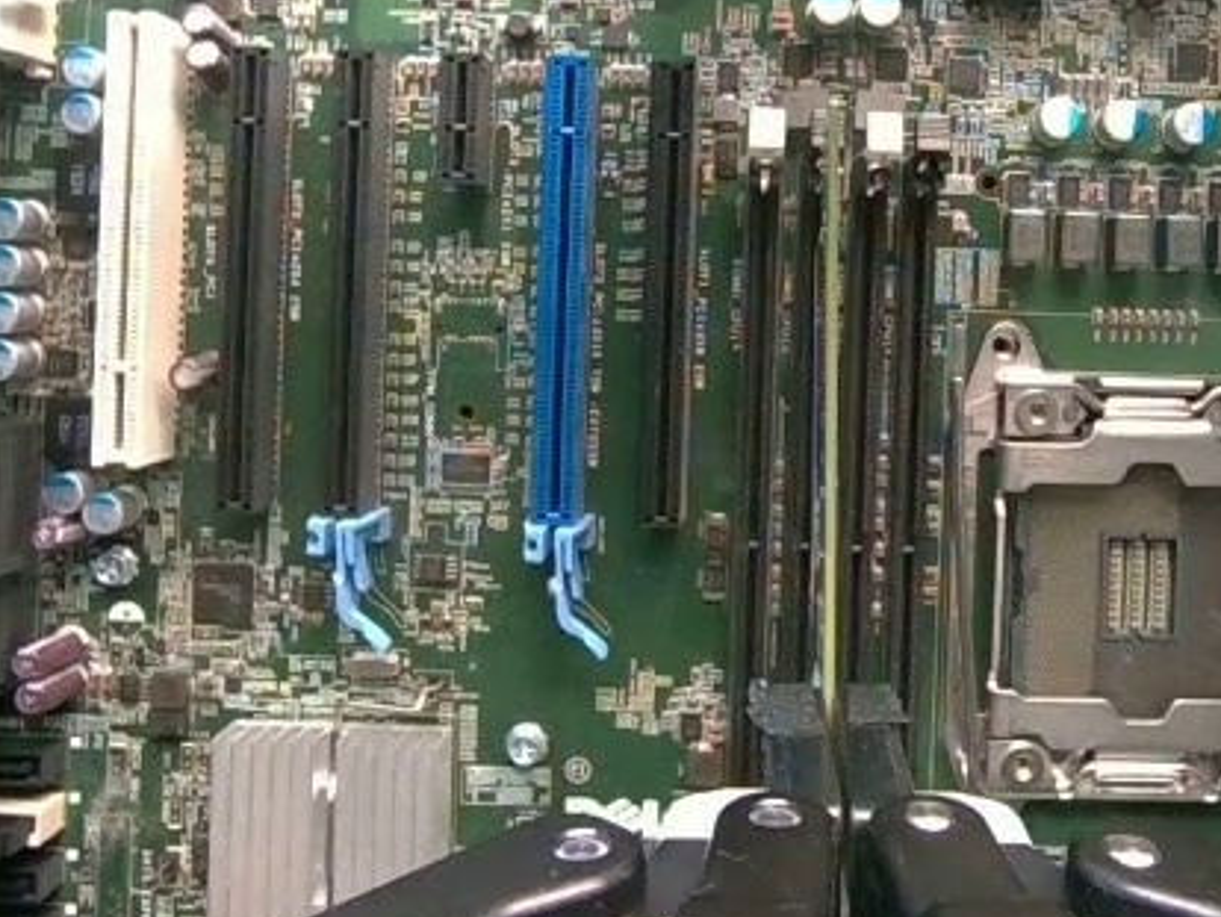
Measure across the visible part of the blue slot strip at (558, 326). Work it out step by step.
Actual size ≈ 11.0 cm
Edges: (553, 57), (565, 632)
Size in the image = sqrt((565 - 553)^2 + (632 - 57)^2) = 575 px
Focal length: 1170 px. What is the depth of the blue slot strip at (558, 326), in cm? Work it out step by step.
Distance from the camera = focal length * actual size / size in the image = 1170 * 11.0 / 575 = 22.4 cm
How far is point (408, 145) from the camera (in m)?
0.234
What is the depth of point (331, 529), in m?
0.220
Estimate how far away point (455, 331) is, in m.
0.234
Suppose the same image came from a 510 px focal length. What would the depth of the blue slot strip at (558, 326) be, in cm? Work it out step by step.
Distance from the camera = focal length * actual size / size in the image = 510 * 11.0 / 575 = 9.8 cm
